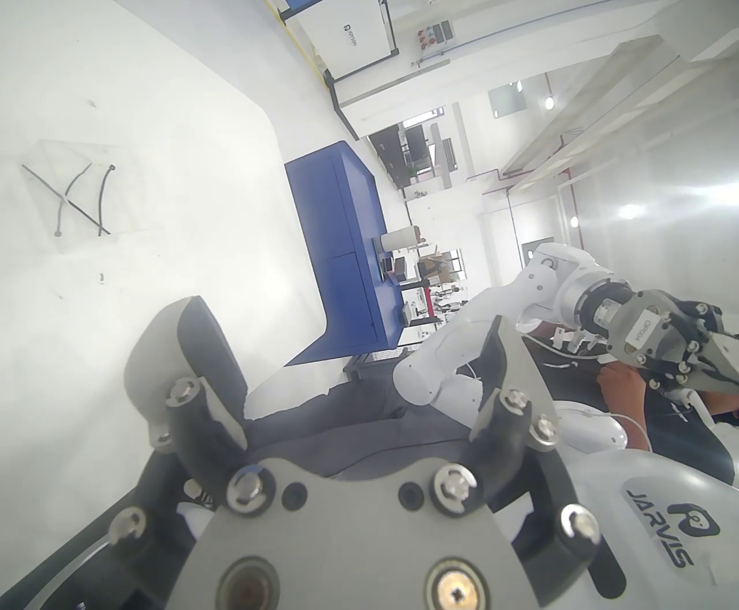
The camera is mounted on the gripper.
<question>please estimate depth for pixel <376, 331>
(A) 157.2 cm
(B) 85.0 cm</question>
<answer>B</answer>
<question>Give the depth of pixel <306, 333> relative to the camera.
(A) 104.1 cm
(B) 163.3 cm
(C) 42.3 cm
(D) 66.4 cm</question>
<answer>D</answer>
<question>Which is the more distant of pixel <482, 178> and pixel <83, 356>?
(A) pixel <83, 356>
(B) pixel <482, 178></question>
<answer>B</answer>
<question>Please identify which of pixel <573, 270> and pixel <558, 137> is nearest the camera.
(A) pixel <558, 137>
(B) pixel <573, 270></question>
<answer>B</answer>
